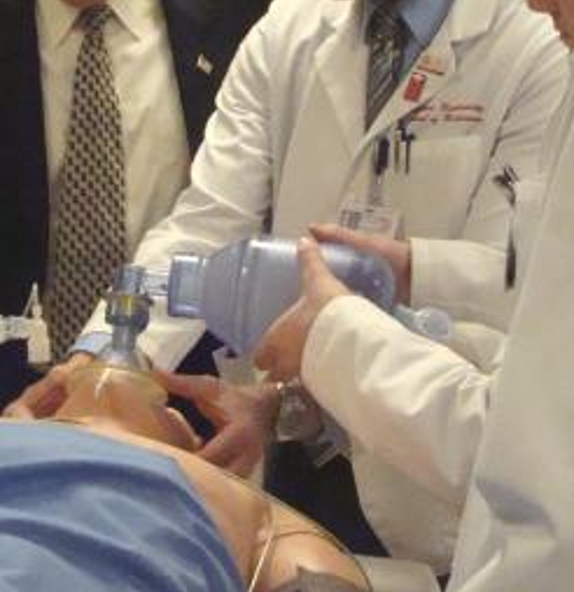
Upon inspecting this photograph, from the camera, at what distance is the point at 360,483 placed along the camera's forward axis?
220 cm

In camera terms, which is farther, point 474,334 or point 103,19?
point 103,19

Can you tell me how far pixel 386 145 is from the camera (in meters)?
2.48

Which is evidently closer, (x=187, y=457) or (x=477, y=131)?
(x=187, y=457)

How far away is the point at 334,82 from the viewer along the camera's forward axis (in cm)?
255

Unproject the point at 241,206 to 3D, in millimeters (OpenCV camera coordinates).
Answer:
(-65, -128, 2623)

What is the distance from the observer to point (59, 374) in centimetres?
227

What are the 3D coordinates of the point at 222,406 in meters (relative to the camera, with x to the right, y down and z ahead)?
(-0.08, 0.14, 2.33)

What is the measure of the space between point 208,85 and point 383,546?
0.94 meters

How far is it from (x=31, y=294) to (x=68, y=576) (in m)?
1.27

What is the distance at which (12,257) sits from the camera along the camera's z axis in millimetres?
2869

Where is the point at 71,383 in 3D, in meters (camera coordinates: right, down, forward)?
(-0.27, 0.11, 2.26)

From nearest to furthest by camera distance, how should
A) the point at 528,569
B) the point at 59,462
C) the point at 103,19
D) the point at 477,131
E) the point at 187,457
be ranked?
the point at 528,569 → the point at 59,462 → the point at 187,457 → the point at 477,131 → the point at 103,19

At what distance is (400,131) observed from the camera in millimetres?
2472

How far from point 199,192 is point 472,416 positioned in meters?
1.09

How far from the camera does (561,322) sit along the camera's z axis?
112 centimetres

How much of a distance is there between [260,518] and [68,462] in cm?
42

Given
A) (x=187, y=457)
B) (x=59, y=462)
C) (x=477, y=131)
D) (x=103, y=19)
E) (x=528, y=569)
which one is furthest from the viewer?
(x=103, y=19)

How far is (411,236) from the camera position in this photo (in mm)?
2498

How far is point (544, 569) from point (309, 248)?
94 centimetres

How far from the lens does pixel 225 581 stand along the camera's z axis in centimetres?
175

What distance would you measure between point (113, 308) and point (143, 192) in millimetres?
564

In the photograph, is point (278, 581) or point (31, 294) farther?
point (31, 294)
